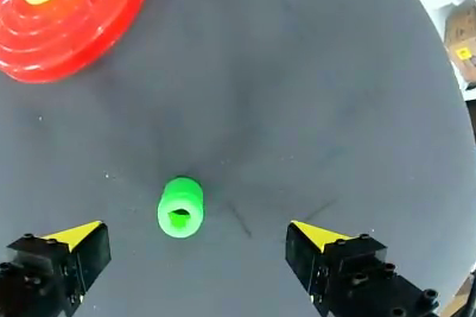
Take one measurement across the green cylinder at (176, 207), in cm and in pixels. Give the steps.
Real size: about 2.3 cm
Edge pixels: (158, 207), (202, 207)
Size in pixels = 202 - 158 = 44 px
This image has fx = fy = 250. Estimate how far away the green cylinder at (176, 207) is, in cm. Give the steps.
Depth = focal length * real size / size in pixels = 250 * 2.3 / 44 = 13.1 cm
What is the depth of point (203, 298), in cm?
18.0
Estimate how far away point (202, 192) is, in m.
0.18
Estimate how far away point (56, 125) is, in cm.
17.4
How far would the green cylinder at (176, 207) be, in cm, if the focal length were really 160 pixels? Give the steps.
Depth = focal length * real size / size in pixels = 160 * 2.3 / 44 = 8.4 cm
